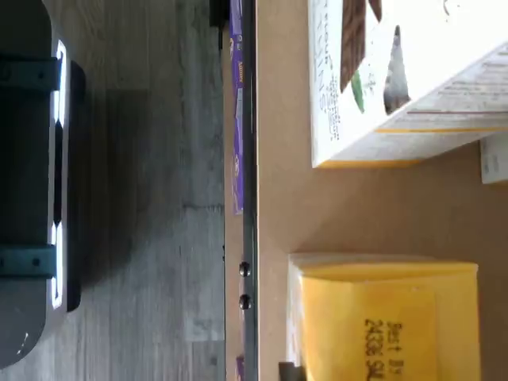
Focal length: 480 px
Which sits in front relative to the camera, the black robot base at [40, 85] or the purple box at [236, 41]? black robot base
